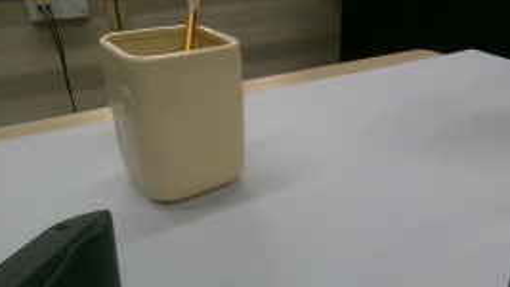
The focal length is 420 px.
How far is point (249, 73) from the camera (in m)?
1.769
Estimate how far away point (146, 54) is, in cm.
31.9
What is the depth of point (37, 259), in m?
0.070
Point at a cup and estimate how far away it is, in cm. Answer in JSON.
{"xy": [172, 87], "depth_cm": 26.3}
